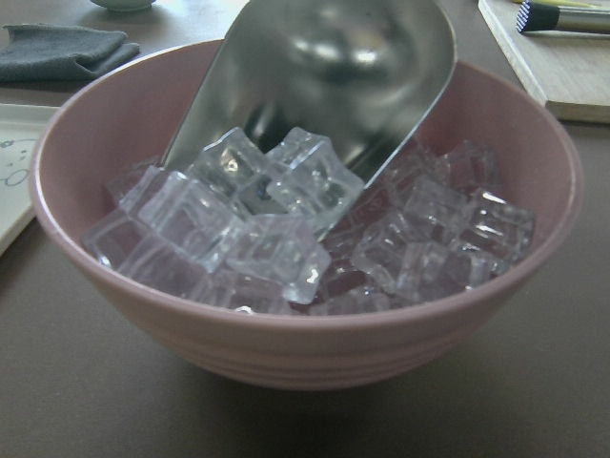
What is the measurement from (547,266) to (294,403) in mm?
176

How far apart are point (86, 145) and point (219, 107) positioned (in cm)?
6.2

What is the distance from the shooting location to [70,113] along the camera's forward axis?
0.187m

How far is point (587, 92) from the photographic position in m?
0.389

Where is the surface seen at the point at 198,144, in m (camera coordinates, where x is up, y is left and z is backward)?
(0.041, 0.050, -0.208)

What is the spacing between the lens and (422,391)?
0.664 ft

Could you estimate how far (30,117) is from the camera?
36.1cm

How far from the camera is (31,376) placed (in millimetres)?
203

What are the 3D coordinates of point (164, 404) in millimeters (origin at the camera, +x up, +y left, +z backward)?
(-76, 62, -195)

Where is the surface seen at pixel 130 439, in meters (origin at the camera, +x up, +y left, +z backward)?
(-0.086, 0.072, -0.182)

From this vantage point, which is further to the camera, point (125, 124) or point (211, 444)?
point (125, 124)

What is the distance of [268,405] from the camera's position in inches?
7.68

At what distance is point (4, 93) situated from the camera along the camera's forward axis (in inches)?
15.70

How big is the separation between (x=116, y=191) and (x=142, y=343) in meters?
0.075

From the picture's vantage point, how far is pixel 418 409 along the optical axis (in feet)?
0.642

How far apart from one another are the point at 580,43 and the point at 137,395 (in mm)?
552

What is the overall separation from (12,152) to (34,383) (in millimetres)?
220

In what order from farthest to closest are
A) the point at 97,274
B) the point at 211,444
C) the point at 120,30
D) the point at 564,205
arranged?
the point at 120,30 → the point at 211,444 → the point at 564,205 → the point at 97,274

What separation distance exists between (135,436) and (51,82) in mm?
369

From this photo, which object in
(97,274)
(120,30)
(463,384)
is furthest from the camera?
(120,30)

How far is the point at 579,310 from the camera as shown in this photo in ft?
0.792

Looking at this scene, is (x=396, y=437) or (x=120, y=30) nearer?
(x=396, y=437)

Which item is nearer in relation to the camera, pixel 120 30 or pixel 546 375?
pixel 546 375
